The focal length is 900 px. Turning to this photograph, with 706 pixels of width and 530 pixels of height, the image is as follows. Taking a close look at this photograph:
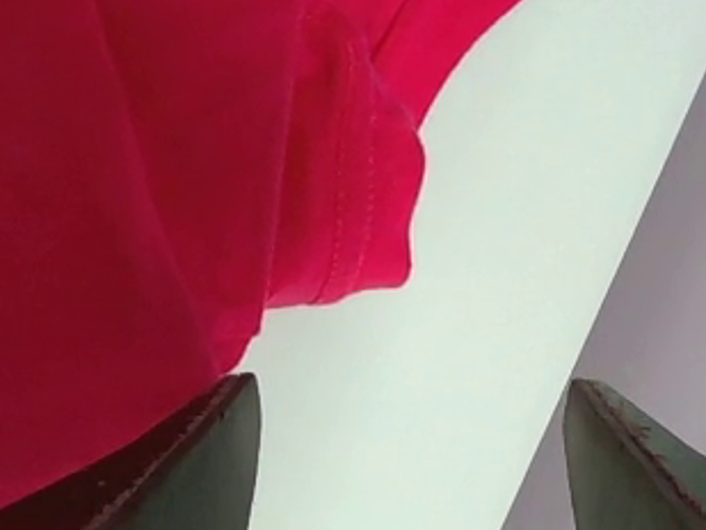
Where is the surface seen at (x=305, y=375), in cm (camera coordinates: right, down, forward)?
(-1.4, 3.2, 26.0)

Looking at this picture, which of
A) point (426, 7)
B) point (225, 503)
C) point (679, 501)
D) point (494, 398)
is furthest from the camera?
point (494, 398)

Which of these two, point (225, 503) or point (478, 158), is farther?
point (478, 158)

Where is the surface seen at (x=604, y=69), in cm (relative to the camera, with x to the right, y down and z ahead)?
(9.5, -7.3, 33.9)

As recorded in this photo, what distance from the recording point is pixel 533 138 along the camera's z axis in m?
0.315

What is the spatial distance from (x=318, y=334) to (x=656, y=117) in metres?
0.211

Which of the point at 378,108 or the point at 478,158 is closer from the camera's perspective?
the point at 378,108

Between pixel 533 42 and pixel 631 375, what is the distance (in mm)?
191

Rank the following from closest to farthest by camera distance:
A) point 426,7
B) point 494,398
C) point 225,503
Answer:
point 225,503 → point 426,7 → point 494,398

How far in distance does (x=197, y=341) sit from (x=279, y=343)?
69mm

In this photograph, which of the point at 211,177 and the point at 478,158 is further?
the point at 478,158

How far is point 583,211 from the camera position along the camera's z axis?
14.34 inches

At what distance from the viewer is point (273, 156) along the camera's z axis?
0.194 m

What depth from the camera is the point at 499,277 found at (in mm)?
328

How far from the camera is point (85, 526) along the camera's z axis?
86 mm

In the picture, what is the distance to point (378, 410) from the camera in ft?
0.967

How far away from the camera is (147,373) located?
0.571ft

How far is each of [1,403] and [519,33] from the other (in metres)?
0.198

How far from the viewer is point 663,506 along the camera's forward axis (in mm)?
93

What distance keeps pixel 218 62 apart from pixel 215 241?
3.6cm

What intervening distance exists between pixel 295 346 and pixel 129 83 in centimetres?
9.9

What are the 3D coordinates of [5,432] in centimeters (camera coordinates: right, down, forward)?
(-6.2, 3.0, 16.3)

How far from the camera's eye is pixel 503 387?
1.188ft
